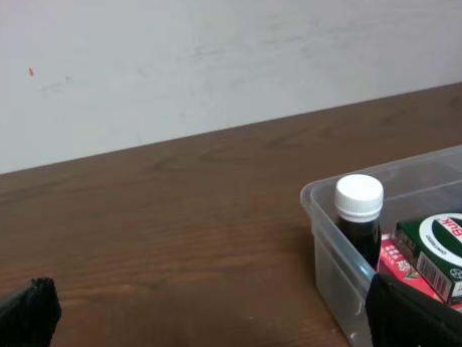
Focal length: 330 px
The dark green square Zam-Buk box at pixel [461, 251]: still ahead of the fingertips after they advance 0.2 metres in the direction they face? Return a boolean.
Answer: False
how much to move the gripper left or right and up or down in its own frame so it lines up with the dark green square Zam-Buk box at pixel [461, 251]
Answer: Right 0.175 metres and down 0.070 metres
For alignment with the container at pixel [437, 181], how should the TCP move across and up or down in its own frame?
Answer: Right 0.198 metres and down 0.052 metres
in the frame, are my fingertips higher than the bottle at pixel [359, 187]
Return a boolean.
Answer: False
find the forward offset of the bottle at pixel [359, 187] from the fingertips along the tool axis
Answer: Around 0.120 metres
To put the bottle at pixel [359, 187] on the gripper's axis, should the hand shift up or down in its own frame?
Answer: Down
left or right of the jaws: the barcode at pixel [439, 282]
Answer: Right
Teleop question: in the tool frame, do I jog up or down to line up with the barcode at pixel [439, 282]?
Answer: Down
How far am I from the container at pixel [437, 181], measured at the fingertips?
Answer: Around 0.269 metres
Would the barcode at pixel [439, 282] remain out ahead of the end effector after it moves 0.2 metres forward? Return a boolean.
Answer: False
